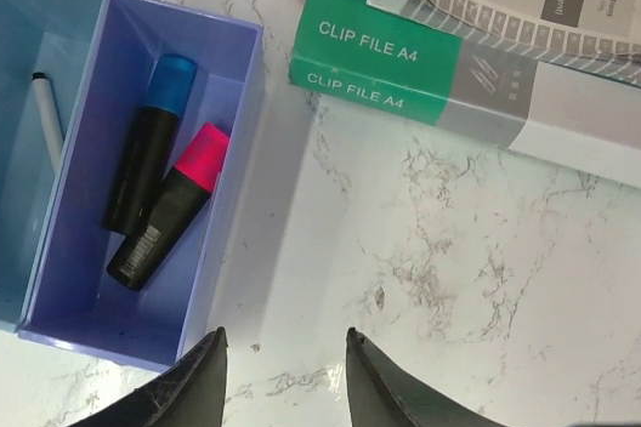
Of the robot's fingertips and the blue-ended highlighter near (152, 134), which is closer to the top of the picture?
the blue-ended highlighter near (152, 134)
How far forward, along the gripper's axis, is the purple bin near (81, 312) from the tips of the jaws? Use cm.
8.1
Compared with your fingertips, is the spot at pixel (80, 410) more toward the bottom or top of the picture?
bottom
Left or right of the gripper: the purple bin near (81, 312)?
left
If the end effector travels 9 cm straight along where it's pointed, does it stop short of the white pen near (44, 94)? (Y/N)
Y
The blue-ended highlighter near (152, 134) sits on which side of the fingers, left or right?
left
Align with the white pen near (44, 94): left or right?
left
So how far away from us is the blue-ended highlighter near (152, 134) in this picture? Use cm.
26.5
